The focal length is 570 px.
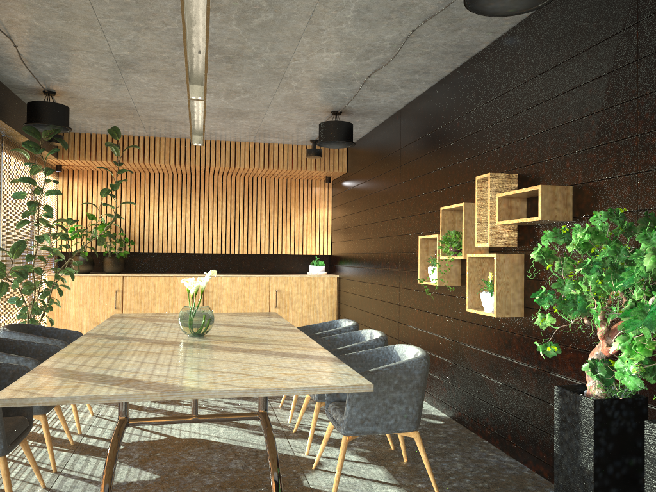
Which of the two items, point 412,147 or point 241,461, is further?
point 412,147

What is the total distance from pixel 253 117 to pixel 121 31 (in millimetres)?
3027

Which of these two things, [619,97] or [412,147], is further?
[412,147]

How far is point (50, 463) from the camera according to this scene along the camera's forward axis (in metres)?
4.15

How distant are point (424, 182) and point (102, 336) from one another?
374 cm

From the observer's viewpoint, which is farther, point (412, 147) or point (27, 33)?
point (412, 147)

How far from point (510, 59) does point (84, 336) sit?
13.6ft

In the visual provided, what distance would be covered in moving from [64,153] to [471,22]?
6.76 m

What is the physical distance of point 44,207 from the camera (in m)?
7.28

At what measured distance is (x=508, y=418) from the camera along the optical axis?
15.1 ft

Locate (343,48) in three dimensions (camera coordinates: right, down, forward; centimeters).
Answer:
(14, -180, 517)

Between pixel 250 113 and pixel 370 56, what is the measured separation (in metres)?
2.59

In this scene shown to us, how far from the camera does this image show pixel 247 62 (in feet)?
18.3

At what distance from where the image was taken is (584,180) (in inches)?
147

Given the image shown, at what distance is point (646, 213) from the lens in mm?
2450

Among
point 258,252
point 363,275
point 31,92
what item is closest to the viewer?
point 31,92

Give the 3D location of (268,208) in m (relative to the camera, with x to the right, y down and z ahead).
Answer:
(-1.12, -0.70, 10.64)

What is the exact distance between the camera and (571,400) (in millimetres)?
3027

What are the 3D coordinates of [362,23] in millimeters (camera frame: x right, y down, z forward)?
(279, -1810, 4619)

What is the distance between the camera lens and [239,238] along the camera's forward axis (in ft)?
35.1

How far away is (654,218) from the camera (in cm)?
245

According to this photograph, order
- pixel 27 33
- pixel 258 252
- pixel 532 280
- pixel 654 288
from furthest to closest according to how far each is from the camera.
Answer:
pixel 258 252
pixel 27 33
pixel 532 280
pixel 654 288

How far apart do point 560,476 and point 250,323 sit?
3.27 m
